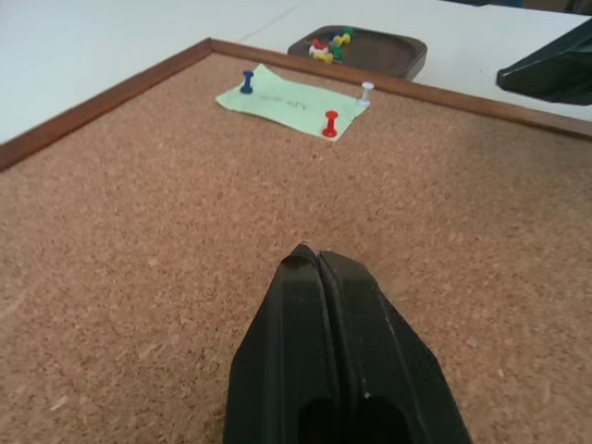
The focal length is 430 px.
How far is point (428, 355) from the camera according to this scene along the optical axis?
2.67 inches

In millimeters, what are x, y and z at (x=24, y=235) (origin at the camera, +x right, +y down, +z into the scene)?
(-109, 6, 165)

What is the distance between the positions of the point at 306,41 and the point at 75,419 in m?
0.314

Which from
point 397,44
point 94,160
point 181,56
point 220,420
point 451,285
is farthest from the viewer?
point 397,44

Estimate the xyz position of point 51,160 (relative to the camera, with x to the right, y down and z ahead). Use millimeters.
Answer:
(-121, -30, 207)

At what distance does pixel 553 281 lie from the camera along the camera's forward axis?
15.6cm

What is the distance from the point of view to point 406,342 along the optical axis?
0.225 ft

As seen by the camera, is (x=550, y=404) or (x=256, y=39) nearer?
(x=550, y=404)

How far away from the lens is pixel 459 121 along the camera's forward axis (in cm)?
24.6

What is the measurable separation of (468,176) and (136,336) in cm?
16.1

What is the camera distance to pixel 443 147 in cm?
22.4

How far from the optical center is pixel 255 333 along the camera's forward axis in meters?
0.070

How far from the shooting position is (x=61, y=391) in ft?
0.388

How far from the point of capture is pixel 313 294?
0.251ft

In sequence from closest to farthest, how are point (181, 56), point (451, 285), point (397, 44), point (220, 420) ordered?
point (220, 420) < point (451, 285) < point (181, 56) < point (397, 44)

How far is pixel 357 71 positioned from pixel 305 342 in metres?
0.259

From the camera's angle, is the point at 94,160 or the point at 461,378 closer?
the point at 461,378

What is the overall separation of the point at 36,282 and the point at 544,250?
0.626 ft

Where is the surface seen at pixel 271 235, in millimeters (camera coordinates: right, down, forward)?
(-10, 6, 170)

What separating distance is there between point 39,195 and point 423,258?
166 millimetres

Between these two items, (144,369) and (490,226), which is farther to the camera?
(490,226)

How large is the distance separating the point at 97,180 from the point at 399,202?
0.138 meters

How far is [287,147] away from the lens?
220mm
